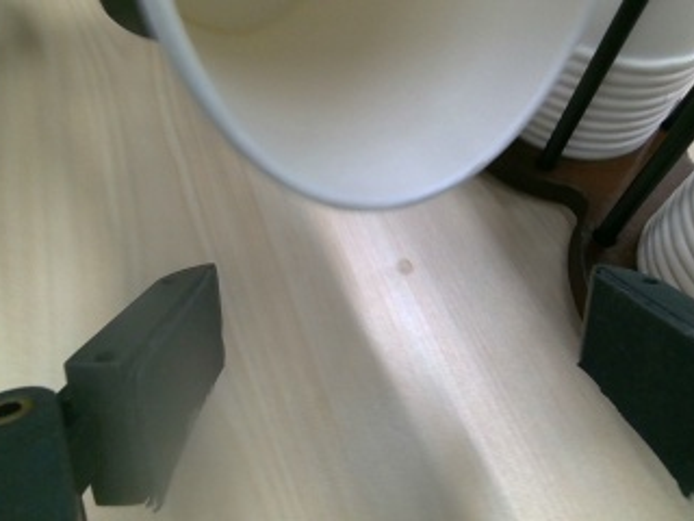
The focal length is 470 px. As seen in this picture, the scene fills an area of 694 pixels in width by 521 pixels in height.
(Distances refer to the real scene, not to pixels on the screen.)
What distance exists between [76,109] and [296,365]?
161mm

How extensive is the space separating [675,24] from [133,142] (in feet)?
0.67

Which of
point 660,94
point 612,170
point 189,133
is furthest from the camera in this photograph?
point 189,133

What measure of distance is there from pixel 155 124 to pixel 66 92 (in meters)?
0.05

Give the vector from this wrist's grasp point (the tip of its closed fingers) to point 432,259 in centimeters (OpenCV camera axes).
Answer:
(2.0, -0.7, 6.3)

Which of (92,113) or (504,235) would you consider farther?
(92,113)

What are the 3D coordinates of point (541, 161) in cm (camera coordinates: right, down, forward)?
(7.6, -3.9, 18.1)

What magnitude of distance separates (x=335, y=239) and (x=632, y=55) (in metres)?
0.12

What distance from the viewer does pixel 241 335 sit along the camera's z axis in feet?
0.52

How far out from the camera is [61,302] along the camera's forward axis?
163 millimetres

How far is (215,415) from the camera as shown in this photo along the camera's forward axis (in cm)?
14.3

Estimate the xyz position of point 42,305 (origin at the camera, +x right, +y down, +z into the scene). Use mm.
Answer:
(-104, 15, 163)

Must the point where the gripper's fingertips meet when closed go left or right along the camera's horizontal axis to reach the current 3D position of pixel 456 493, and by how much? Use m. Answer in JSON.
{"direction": "right", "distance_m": 0.019}

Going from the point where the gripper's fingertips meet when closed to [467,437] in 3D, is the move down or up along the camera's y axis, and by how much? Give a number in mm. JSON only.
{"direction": "down", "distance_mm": 47}

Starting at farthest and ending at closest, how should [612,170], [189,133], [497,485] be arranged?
[189,133] > [612,170] > [497,485]

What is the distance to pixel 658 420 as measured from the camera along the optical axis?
0.241 feet

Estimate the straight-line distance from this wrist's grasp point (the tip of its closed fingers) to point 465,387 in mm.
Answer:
56

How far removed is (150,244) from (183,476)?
8.4 cm

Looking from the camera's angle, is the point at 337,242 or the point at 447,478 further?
the point at 337,242

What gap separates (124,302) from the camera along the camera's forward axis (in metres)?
0.16

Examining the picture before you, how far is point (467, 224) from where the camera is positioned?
18.4 centimetres

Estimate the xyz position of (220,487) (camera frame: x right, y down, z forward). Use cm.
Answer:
(-3.5, 6.3, 13.2)

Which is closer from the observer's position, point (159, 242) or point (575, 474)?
point (575, 474)

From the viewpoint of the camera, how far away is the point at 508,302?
16.5 centimetres

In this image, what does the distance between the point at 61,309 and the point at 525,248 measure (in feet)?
0.55

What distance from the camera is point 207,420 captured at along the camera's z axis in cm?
14.2

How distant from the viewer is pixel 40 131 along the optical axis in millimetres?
208
